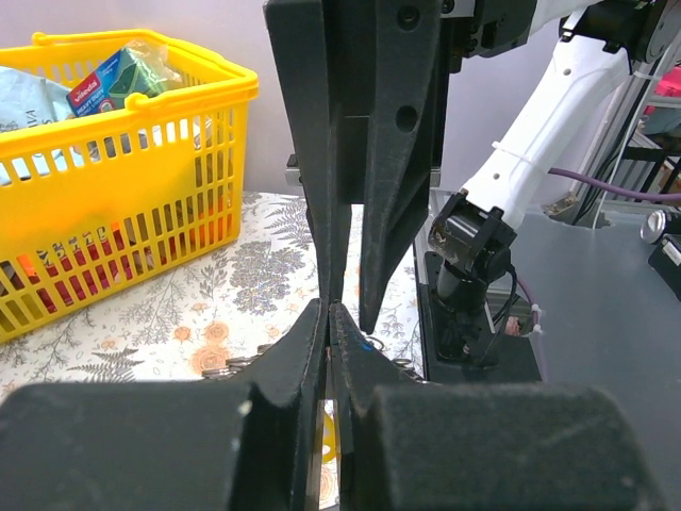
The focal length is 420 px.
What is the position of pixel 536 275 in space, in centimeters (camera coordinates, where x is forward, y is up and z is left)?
(60.5, -2.3, -29.8)

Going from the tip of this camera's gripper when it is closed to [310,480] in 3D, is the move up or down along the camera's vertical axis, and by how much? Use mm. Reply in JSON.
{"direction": "down", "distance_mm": 16}

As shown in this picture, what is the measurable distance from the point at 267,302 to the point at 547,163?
1.171ft

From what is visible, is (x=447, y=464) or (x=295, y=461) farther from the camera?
(x=295, y=461)

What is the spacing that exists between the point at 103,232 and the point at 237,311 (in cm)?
17.6

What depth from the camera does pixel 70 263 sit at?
45.9 centimetres

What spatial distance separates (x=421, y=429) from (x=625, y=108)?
30.43 inches

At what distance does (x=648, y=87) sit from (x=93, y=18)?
841 millimetres

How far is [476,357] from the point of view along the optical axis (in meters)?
0.47

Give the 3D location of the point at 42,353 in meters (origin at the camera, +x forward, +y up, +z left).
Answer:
(0.454, -0.104, 0.319)

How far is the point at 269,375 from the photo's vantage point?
0.267 ft

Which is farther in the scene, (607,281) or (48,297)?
(607,281)

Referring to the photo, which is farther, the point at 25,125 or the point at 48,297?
the point at 25,125

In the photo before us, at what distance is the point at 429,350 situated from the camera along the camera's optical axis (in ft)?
1.58

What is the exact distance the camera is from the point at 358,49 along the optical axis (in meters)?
0.15

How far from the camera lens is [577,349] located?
0.50m

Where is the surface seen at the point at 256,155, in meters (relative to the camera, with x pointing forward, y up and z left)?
(0.752, 0.186, 0.135)

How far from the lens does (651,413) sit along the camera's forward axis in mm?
435

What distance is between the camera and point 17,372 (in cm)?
43.4

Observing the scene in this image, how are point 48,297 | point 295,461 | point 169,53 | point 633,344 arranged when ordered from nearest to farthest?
point 295,461 → point 48,297 → point 633,344 → point 169,53

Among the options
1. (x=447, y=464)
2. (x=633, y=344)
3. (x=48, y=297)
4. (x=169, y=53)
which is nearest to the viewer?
(x=447, y=464)

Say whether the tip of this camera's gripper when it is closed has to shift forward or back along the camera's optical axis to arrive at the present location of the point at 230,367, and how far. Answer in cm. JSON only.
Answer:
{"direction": "forward", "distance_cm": 30.3}

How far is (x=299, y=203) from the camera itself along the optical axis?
0.72 metres

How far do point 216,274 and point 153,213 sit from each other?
0.394ft

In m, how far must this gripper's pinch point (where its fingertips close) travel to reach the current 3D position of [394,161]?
0.06

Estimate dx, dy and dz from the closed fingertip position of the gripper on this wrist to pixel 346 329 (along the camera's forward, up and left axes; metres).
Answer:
(-0.038, -0.001, -0.005)

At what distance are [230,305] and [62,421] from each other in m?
0.51
